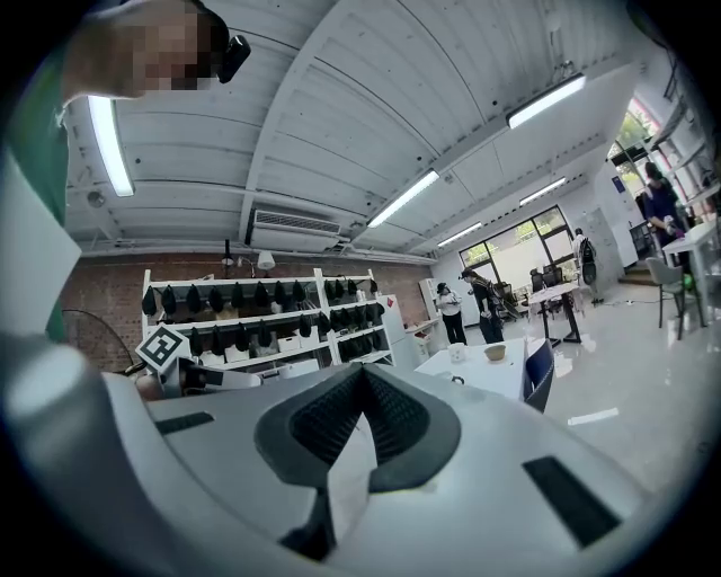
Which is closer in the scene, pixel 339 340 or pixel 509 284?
pixel 339 340

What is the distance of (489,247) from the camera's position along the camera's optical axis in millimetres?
4746

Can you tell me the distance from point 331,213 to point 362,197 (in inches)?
22.52

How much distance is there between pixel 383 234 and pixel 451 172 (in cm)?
204.9

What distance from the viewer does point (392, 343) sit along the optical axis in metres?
2.817

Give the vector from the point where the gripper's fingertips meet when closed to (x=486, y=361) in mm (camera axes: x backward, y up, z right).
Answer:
(-615, -343, 640)

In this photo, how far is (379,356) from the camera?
2478 mm

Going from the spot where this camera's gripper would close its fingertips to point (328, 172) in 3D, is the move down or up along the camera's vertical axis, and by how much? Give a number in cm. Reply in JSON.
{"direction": "up", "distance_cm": 145.3}

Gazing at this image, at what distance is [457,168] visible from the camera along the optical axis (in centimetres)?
219.4

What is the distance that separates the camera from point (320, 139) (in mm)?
1431

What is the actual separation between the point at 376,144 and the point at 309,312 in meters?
2.180

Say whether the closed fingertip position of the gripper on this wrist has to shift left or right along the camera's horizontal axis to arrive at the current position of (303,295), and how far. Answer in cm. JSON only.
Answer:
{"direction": "left", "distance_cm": 72.4}

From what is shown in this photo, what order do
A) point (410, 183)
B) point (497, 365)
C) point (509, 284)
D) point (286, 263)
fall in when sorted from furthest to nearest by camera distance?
point (509, 284), point (286, 263), point (410, 183), point (497, 365)

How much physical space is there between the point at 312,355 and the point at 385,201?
9.182 ft

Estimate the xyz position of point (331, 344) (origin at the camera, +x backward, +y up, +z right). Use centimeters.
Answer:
(-208.2, -76.5, -39.5)

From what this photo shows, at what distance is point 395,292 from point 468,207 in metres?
2.766

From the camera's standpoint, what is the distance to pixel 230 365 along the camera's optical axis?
4.635 ft

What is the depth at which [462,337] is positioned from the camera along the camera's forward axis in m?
3.560

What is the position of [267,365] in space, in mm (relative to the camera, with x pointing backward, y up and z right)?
(-1770, -975, -1137)

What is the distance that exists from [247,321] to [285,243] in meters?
1.426

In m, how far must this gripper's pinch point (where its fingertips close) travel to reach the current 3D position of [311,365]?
2.074

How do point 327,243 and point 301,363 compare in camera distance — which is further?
point 327,243

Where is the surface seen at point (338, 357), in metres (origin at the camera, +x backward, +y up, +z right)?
(-2.070, -0.943, -0.311)

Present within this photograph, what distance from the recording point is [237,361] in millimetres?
1493

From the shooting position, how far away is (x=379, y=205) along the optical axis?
282.5 centimetres

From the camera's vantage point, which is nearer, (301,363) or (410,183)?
(301,363)

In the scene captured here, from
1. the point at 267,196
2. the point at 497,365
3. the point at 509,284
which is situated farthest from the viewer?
the point at 509,284
